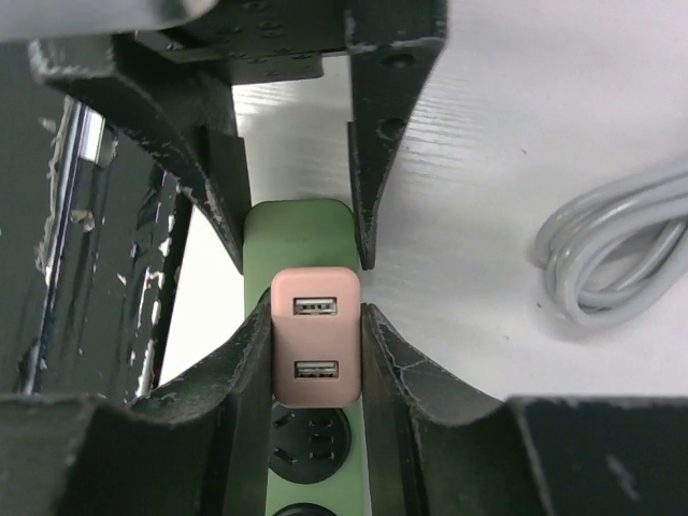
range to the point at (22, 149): 236 millimetres
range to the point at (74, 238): 234 millimetres
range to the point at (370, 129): 135 millimetres
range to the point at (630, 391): 212 millimetres
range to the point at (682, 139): 210 millimetres
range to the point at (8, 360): 234 millimetres
